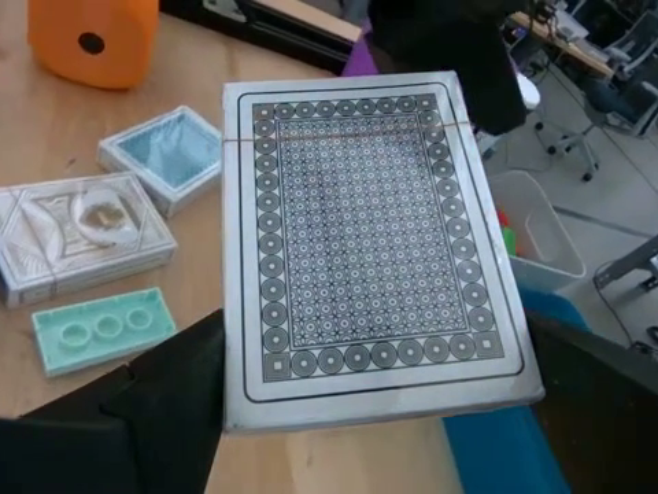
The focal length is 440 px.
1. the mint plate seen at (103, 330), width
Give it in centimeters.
3.3 cm
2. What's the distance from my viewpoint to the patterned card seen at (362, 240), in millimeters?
Its depth is about 104 mm.
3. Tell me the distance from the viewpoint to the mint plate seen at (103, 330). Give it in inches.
That's 9.0 in.
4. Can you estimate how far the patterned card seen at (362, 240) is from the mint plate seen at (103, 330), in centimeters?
Somewhere around 18.1 cm.
